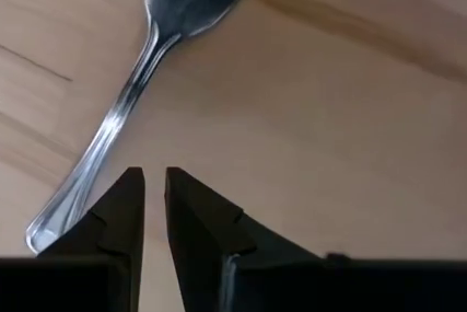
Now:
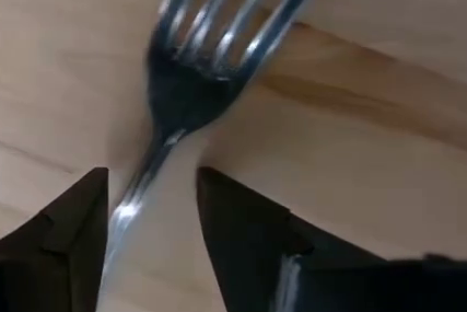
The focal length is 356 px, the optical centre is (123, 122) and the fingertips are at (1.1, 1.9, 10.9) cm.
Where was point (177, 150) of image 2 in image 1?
[169, 60]
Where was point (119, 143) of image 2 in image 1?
[115, 51]
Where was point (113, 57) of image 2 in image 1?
out of view
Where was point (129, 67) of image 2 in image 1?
out of view
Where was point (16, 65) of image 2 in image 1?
out of view
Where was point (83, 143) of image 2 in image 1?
[81, 50]
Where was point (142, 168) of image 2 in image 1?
[132, 79]
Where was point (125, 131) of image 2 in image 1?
[121, 39]
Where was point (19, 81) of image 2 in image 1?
out of view
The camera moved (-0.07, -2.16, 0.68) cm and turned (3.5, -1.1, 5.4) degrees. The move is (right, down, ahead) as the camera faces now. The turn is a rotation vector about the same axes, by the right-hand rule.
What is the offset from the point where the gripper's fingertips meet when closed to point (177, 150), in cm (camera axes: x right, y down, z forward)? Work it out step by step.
Match in image 1: (169, 60)
Lens distortion: small
With the camera's turn undone = (169, 60) rotated by (-3.5, 1.1, -5.4) degrees = (171, 78)
Shift in y = 78 - 150 = -72 px
Pixels from centre = 78 - 122 = -44 px
Depth = (focal length × move down - pixels from centre × move ahead) / shift = (356 × (-2.16) - (-44) × 0.68) / (-72) = (-768.96 - (-29.92)) / (-72) = -739.04 / (-72) = 10.3 cm
Right of the camera = (x - centre x) × depth / focal length = (177 - 123) × 10.3 / 356 = 1.6 cm
Down from the camera = (y - centre y) × depth / focal length = (150 - 122) × 10.3 / 356 = 0.8 cm
Offset = (right, down, depth) - fingertips = (1.6, 0.8, 10.3) - (1.1, 1.9, 10.9) = (0.5, -1.1, -0.6) cm
Between the fingers? maybe
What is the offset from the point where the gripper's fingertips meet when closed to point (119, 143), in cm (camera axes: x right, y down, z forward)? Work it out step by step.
Match in image 1: (115, 51)
Lens distortion: small
With the camera's turn undone = (115, 51) rotated by (-3.5, 1.1, -5.4) degrees = (116, 74)
Shift in y = 74 - 143 = -69 px
Pixels from centre = 74 - 122 = -48 px
Depth = (focal length × move down - pixels from centre × move ahead) / shift = (356 × (-2.16) - (-48) × 0.68) / (-69) = (-768.96 - (-32.64)) / (-69) = -736.32 / (-69) = 10.7 cm
Right of the camera = (x - centre x) × depth / focal length = (119 - 123) × 10.7 / 356 = -0.1 cm
Down from the camera = (y - centre y) × depth / focal length = (143 - 122) × 10.7 / 356 = 0.6 cm
Offset = (right, down, depth) - fingertips = (-0.1, 0.6, 10.7) - (1.1, 1.9, 10.9) = (-1.2, -1.3, -0.2) cm
Between the fingers? maybe
